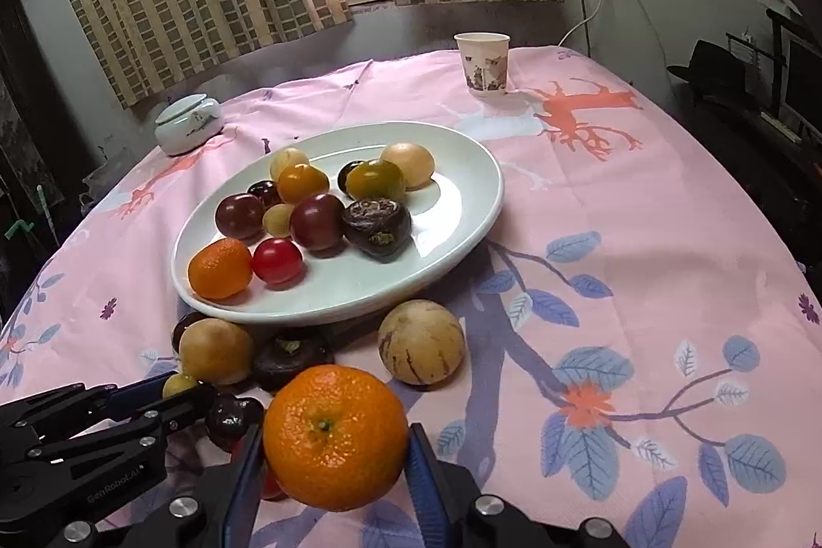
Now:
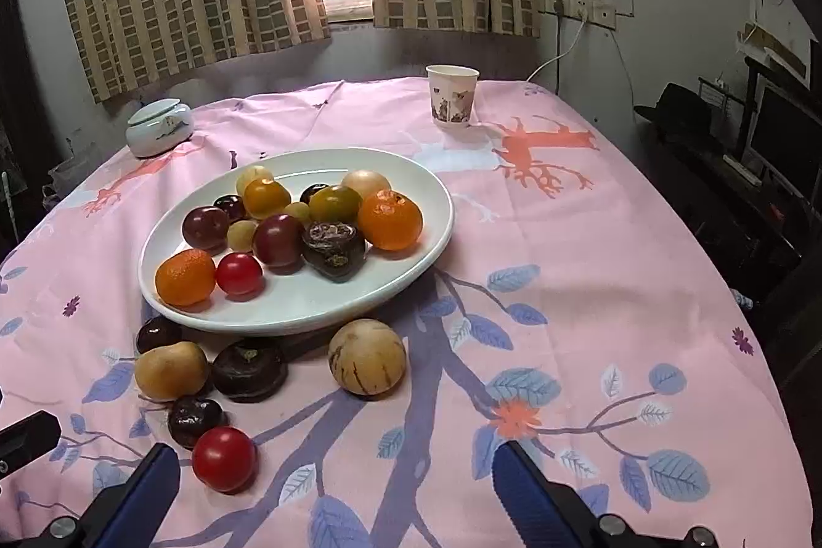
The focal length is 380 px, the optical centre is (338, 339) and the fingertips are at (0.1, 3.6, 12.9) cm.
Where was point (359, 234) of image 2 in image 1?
[403, 209]
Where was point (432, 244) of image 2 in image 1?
[482, 215]
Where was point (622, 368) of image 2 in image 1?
[695, 343]
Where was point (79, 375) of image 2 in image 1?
[117, 378]
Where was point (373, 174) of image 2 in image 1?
[413, 146]
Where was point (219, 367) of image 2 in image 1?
[258, 362]
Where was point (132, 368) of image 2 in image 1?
[170, 368]
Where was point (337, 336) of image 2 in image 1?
[386, 320]
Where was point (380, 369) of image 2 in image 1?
[436, 355]
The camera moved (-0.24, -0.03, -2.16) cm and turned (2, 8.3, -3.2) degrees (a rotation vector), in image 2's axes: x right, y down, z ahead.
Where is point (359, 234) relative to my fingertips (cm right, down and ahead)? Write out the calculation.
In image 1: (403, 209)
Lens distortion: small
Without the rotation = (403, 209) rotated by (-2, -8.3, 3.2) degrees = (354, 228)
Parallax in y = 228 - 234 = -6 px, too small to triangulate
Estimated depth ~ 26.0 cm
Right of the camera ~ 1.5 cm
Down from the camera ~ -7.4 cm
Offset = (right, down, depth) - fingertips = (1.5, -7.4, 26.0) - (0.1, 3.6, 12.9) = (1.4, -11.0, 13.1) cm
If I closed now, would that point be between the fingertips? no
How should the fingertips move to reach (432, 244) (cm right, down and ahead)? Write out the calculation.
In image 1: (482, 215)
Lens distortion: too large to triangulate
Estimated depth ~ 25.8 cm
Right of the camera ~ 6.7 cm
Down from the camera ~ -6.7 cm
Offset = (right, down, depth) - fingertips = (6.7, -6.7, 25.8) - (0.1, 3.6, 12.9) = (6.6, -10.3, 12.9) cm
If I closed now, would that point be between the fingertips? no
